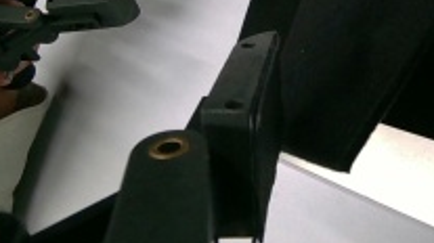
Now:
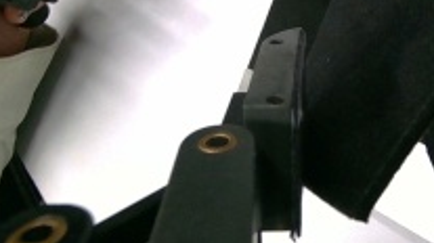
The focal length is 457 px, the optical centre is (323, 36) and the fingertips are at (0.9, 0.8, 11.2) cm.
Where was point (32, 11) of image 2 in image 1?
[16, 72]
